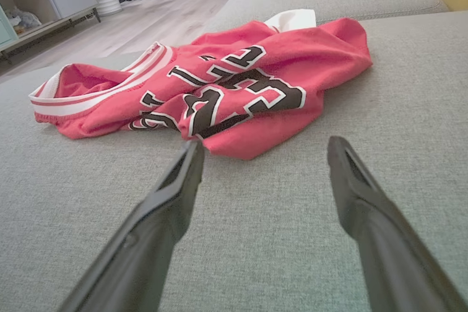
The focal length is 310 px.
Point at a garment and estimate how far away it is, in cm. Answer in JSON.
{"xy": [231, 88], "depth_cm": 23.7}
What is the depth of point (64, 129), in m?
0.299
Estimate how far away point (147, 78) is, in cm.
30.6
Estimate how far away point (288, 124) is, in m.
0.227
